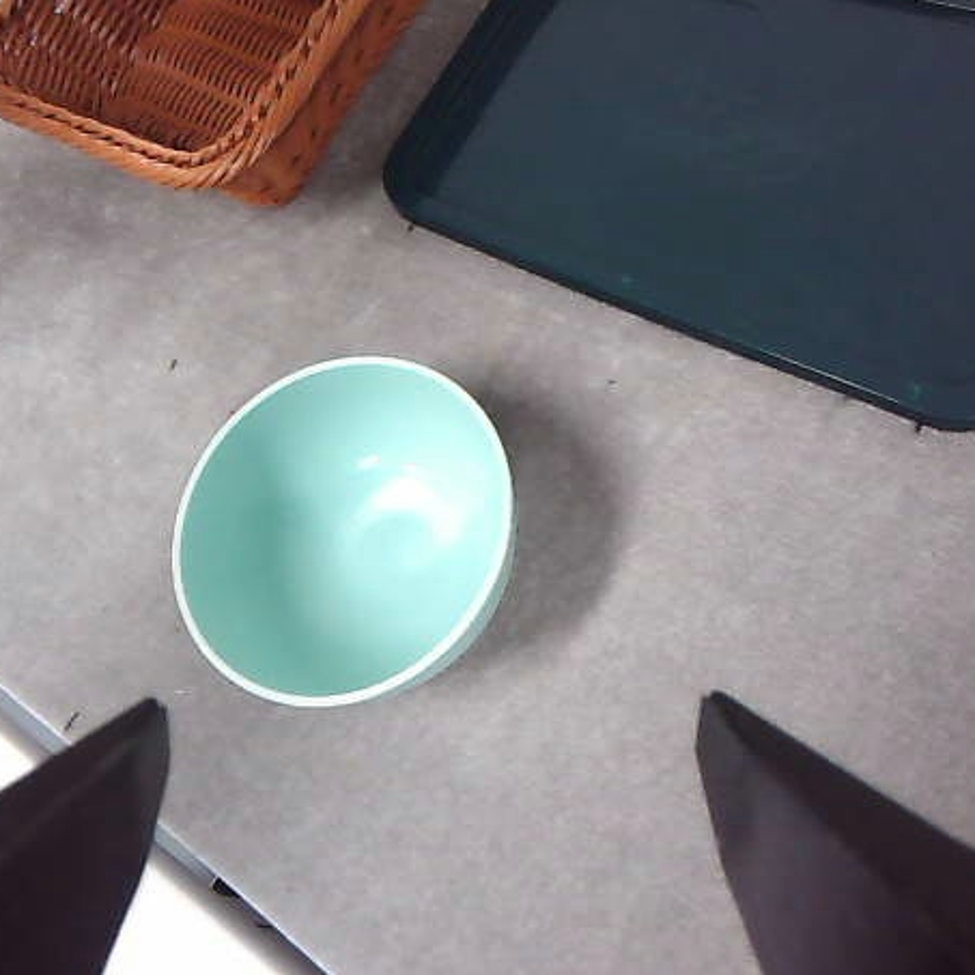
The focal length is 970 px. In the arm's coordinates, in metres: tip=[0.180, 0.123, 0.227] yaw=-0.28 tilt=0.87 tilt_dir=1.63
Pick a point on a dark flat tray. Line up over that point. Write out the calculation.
Dark flat tray: pixel (760, 177)
Going straight down, the gripper lands at: (677, 859)
Offset right in the picture ~ 0.056 m
Offset up in the picture ~ 0.238 m
Picture right, in the arm's axes = (cos(yaw), sin(yaw)) = (cos(-0.28), sin(-0.28)) = (0.961, -0.276)
Picture up, in the arm's axes = (-sin(yaw), cos(yaw)) = (0.276, 0.961)
Move = offset right * picture right + offset up * picture up = 0.056 * (0.961, -0.276) + 0.238 * (0.276, 0.961) = (0.120, 0.213) m
Goal = tip + move = (0.180, 0.123) + (0.120, 0.213) = (0.300, 0.336) m
Length of the move = sqrt(0.120**2 + 0.213**2) = 0.244 m
Lined up to begin with (within 0.02 m)? 0.244 >= 0.02, so no
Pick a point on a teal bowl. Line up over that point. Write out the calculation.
Teal bowl: pixel (341, 528)
Going straight down, the gripper lands at: (677, 859)
Offset right in the picture ~ -0.110 m
Offset up in the picture ~ 0.118 m
Picture right, in the arm's axes = (cos(yaw), sin(yaw)) = (cos(-0.28), sin(-0.28)) = (0.961, -0.276)
Picture up, in the arm's axes = (-sin(yaw), cos(yaw)) = (0.276, 0.961)
Move = offset right * picture right + offset up * picture up = -0.110 * (0.961, -0.276) + 0.118 * (0.276, 0.961) = (-0.073, 0.144) m
Goal = tip + move = (0.180, 0.123) + (-0.073, 0.144) = (0.107, 0.267) m
Length of the move = sqrt((-0.073)**2 + 0.144**2) = 0.161 m
Lined up to begin with (within 0.02 m)? 0.161 >= 0.02, so no
